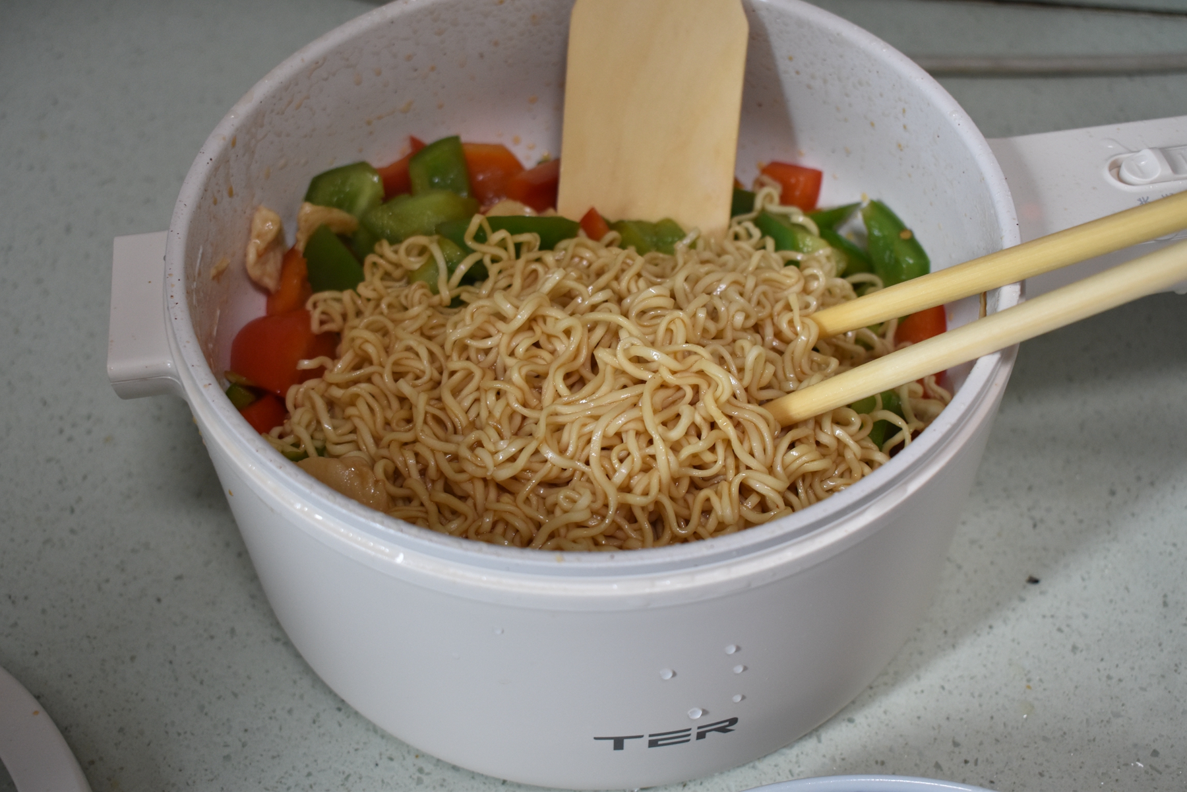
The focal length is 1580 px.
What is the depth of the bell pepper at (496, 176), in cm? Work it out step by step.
Opposite edges: (484, 143), (484, 211)
Physical span ≈ 1.9 cm
Apparent span = 211 − 143 = 68 px
Distance from the camera = focal length × physical span ÷ apparent span = 1580 × 1.9 ÷ 68 = 44.1 cm
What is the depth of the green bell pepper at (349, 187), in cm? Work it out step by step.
Opposite edges: (305, 194), (384, 194)
Physical span ≈ 2.1 cm
Apparent span = 384 − 305 = 79 px
Distance from the camera = focal length × physical span ÷ apparent span = 1580 × 2.1 ÷ 79 = 42.0 cm
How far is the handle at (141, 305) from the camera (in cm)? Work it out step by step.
Opposite edges: (131, 235), (148, 395)
Physical span ≈ 3.7 cm
Apparent span = √((148 − 131)² + (395 − 235)²) = 161 px
Distance from the camera = focal length × physical span ÷ apparent span = 1580 × 3.7 ÷ 161 = 36.3 cm
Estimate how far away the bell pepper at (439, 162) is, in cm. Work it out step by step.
Opposite edges: (457, 135), (457, 194)
Physical span ≈ 1.6 cm
Apparent span = 194 − 135 = 59 px
Distance from the camera = focal length × physical span ÷ apparent span = 1580 × 1.6 ÷ 59 = 42.8 cm
